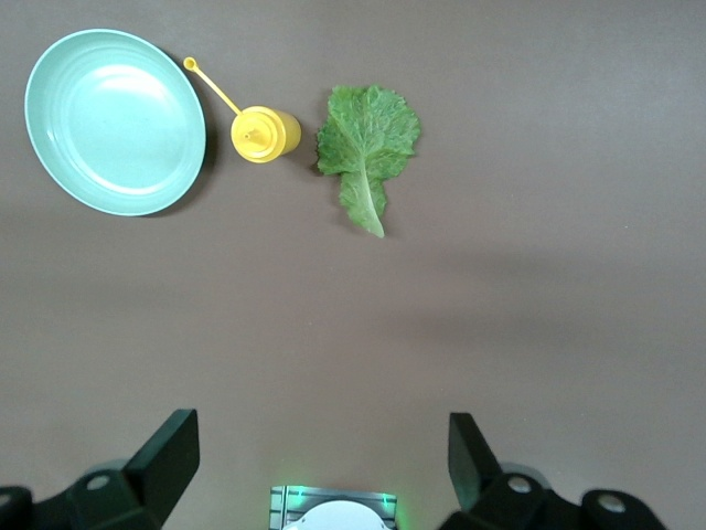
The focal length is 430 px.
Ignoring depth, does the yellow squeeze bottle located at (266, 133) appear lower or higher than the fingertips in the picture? Higher
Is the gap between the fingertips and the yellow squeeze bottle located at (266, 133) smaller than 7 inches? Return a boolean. False
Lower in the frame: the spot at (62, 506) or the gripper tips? The spot at (62, 506)
